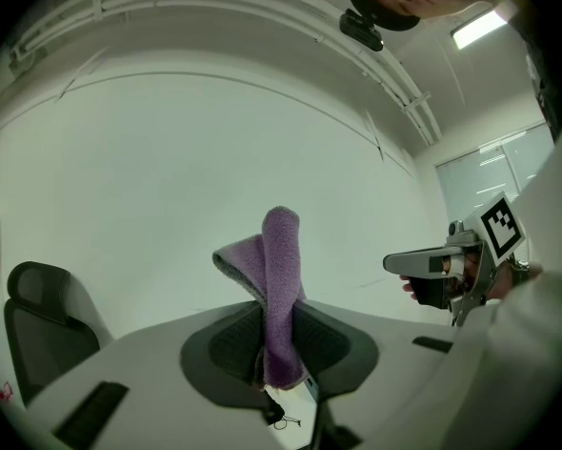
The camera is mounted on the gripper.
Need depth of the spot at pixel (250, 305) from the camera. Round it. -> 0.09 meters.
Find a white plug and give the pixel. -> I can't see the white plug here.
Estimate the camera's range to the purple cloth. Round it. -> 0.10 meters.
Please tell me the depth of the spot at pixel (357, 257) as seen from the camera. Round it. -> 0.69 meters.
